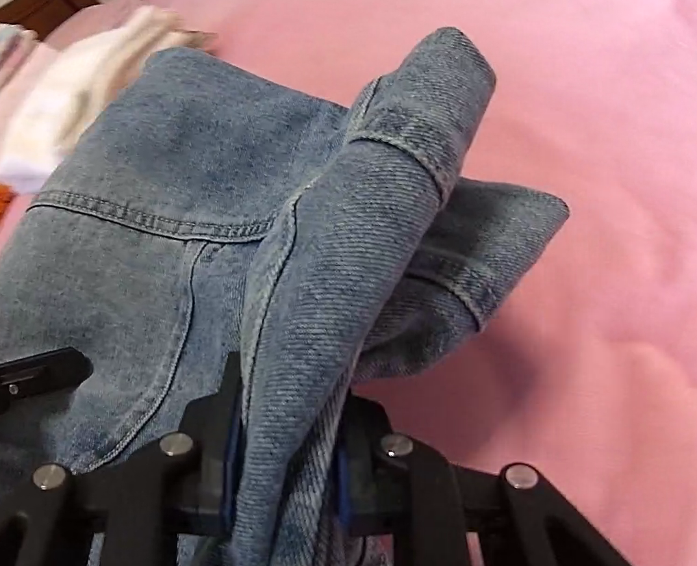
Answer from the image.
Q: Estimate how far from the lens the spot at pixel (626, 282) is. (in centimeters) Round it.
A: Looking through the camera, the spot at pixel (626, 282) is about 21 centimeters away.
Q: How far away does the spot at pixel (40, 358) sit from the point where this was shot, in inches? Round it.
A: The spot at pixel (40, 358) sits 6 inches from the camera.
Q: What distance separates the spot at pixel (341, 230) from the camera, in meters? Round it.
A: Measured from the camera, the spot at pixel (341, 230) is 0.10 meters away.
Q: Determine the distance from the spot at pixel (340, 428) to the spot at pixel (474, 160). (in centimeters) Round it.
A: A string stretched from the spot at pixel (340, 428) to the spot at pixel (474, 160) would measure 26 centimeters.
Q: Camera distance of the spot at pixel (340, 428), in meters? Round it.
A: In this image, the depth of the spot at pixel (340, 428) is roughly 0.10 meters.
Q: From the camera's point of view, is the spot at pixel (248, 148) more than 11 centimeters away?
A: Yes.
